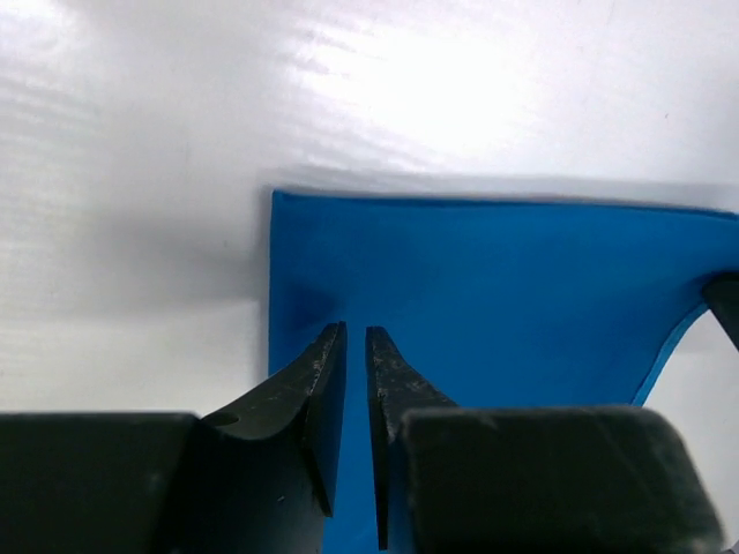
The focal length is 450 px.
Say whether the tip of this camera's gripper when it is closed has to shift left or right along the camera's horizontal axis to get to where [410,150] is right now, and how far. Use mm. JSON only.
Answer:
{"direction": "right", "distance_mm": 18}

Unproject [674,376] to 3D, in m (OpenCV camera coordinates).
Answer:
(0.206, 0.064, 0.305)

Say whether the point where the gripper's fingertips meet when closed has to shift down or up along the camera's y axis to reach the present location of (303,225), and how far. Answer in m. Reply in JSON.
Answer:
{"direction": "up", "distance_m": 0.035}

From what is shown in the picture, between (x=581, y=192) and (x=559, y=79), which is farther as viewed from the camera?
(x=581, y=192)

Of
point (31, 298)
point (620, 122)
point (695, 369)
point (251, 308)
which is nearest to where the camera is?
point (31, 298)

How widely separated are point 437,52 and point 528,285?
100mm

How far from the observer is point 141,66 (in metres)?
0.11

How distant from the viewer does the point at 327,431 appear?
0.340 ft

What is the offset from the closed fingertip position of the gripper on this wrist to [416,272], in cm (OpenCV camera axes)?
(2.2, -2.0, 1.8)

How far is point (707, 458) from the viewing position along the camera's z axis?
1.325ft

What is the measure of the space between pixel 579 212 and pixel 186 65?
149mm

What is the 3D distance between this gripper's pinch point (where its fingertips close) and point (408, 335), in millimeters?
39

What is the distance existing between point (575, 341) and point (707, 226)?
8.0cm

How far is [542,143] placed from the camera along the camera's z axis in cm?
17.0

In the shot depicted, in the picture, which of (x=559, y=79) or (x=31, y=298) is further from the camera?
(x=559, y=79)

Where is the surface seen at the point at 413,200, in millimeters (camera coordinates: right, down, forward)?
(14, -29, 156)

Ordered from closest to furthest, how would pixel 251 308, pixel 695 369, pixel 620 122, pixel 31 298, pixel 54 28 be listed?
1. pixel 54 28
2. pixel 31 298
3. pixel 251 308
4. pixel 620 122
5. pixel 695 369

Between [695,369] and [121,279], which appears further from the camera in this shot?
[695,369]

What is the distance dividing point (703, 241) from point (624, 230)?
0.172 ft

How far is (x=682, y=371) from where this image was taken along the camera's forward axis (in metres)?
0.30

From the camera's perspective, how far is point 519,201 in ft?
0.58

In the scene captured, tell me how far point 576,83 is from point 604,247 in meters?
0.07

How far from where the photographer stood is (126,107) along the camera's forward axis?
116mm

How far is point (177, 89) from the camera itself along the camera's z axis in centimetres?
11.8

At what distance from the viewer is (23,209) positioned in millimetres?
118

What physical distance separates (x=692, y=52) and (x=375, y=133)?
5.34 inches

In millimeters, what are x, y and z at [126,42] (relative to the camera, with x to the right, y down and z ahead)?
(-60, -59, 109)
